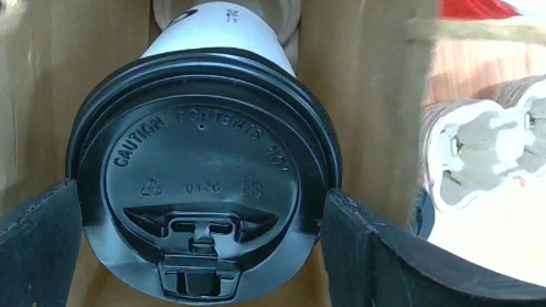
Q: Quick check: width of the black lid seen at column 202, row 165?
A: The black lid seen at column 202, row 165: about 0.081 meters.
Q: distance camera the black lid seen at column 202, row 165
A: Around 0.136 meters.
